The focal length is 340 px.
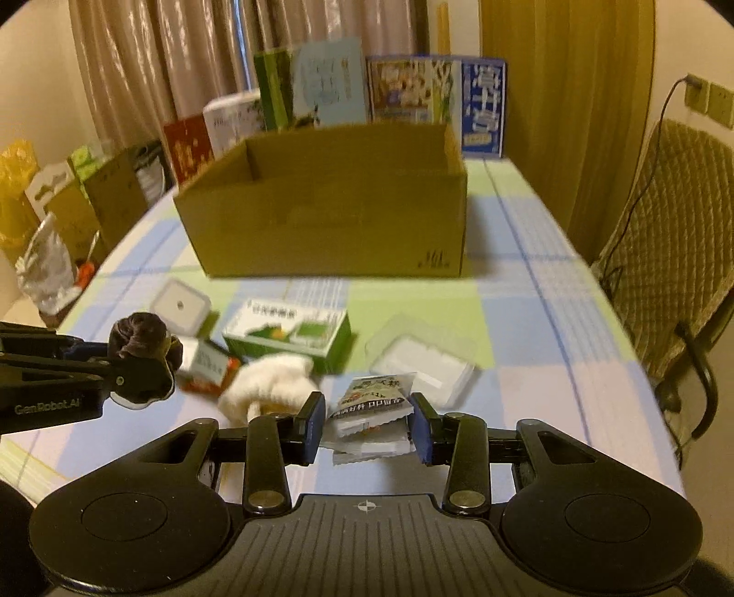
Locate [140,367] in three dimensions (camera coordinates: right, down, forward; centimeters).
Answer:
(-13.1, 2.9, 16.8)

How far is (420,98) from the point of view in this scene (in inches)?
22.80

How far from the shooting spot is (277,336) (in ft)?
1.012

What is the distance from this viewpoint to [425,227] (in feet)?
1.128

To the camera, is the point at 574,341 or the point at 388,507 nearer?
the point at 388,507

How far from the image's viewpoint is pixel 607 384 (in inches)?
10.38

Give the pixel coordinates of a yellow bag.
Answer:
(14, 193)

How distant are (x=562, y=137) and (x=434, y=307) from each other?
2.237ft

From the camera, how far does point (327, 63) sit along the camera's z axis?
0.504m

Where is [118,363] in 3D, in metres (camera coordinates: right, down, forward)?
(-0.137, 0.025, 0.153)

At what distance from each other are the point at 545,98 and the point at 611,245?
0.441m

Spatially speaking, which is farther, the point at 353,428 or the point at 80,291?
the point at 80,291

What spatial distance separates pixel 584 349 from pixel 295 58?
2.138ft

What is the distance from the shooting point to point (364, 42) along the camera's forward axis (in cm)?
114.6

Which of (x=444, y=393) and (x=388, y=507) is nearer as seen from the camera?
(x=388, y=507)

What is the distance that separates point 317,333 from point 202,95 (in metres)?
1.641

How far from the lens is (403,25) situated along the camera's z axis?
106.4 centimetres

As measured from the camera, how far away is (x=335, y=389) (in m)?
0.298
